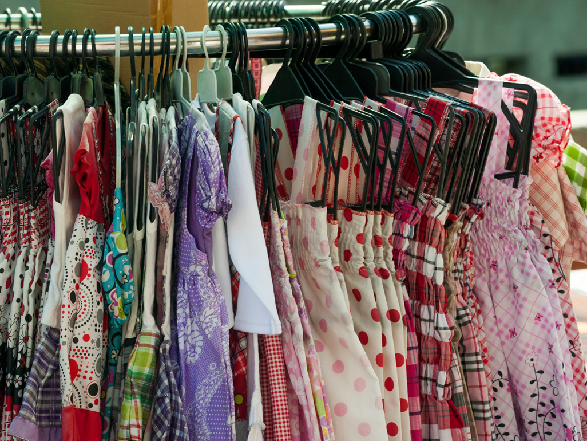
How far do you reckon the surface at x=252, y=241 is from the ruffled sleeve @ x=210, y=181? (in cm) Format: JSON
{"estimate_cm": 9}
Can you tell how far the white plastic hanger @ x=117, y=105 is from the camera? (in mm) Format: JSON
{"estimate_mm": 949}
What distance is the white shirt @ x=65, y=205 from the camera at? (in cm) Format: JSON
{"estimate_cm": 90}
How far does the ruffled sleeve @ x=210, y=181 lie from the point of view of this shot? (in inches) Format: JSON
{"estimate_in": 34}
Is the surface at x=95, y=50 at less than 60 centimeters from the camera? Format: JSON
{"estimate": false}
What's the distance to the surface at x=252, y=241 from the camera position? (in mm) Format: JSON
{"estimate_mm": 893}
